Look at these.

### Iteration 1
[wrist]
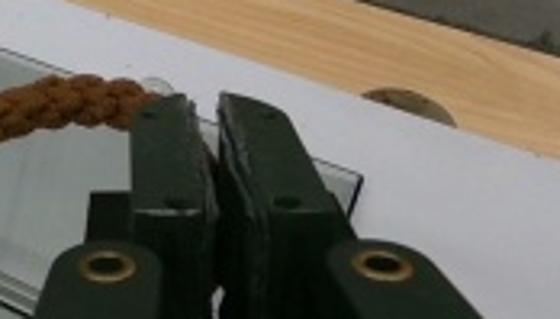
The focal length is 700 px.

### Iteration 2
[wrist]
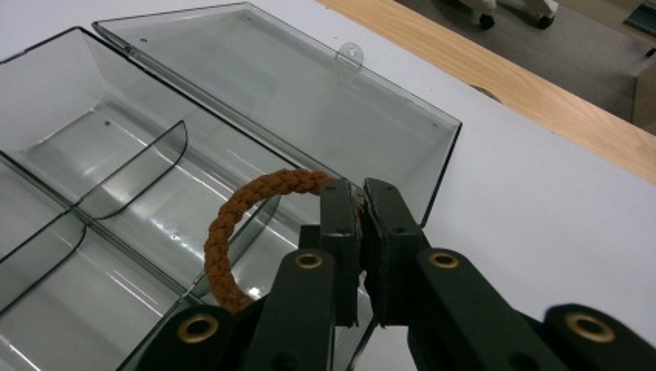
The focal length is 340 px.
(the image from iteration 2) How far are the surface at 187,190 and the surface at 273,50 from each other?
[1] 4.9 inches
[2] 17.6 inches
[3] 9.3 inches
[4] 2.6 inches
1
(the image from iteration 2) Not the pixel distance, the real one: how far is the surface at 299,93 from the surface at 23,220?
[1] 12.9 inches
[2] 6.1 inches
2
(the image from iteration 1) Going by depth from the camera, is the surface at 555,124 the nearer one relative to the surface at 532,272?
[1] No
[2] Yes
1
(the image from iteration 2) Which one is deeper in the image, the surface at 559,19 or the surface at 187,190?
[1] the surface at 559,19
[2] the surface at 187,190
1
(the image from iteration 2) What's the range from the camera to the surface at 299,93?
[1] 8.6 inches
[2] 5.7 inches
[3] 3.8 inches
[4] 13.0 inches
1
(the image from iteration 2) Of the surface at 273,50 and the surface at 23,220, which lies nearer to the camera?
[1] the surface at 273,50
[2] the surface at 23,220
2
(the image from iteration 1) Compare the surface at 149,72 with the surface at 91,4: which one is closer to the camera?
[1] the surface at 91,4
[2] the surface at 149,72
2
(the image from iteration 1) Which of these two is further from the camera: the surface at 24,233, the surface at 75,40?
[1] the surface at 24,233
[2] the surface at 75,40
2
